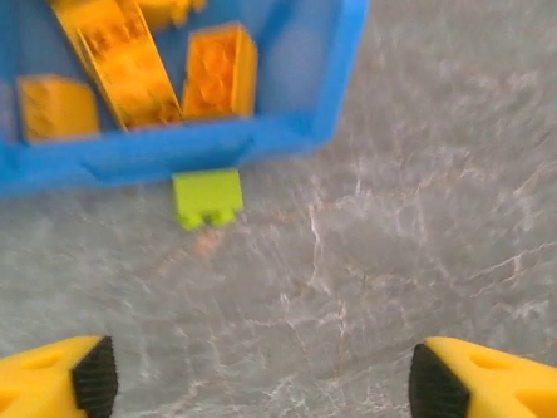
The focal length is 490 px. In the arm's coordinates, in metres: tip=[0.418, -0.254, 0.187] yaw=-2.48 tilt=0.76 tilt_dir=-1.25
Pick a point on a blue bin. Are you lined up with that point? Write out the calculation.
Blue bin: pixel (113, 158)
Spot straight below the gripper: (167, 327)
Error right in the picture: about -0.031 m
Error up in the picture: about 0.071 m
Picture right, in the arm's axes = (cos(yaw), sin(yaw)) = (cos(-2.48), sin(-2.48)) = (-0.789, -0.614)
Picture up, in the arm's axes = (-sin(yaw), cos(yaw)) = (0.614, -0.789)
Move = error right * picture right + error up * picture up = -0.031 * (-0.789, -0.614) + 0.071 * (0.614, -0.789) = (0.068, -0.037) m
Target = tip + move = (0.418, -0.254) + (0.068, -0.037) = (0.486, -0.291) m
Length of the move = sqrt(0.068^2 + (-0.037)^2) = 0.077 m
Lined up (within 0.02 m)? 0.077 >= 0.02, so no
